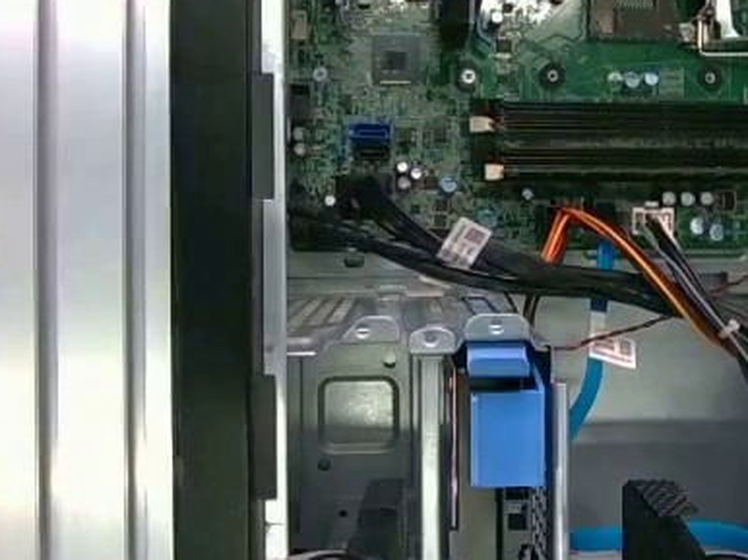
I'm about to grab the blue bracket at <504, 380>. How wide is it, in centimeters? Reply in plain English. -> The real width of the blue bracket at <504, 380> is roughly 2.0 centimeters.
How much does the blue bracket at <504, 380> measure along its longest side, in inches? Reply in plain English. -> The longest side of the blue bracket at <504, 380> is approximately 1.6 inches.
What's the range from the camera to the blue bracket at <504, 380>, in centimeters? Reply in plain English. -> The estimated depth of the blue bracket at <504, 380> from the camera is 21.5 centimeters.
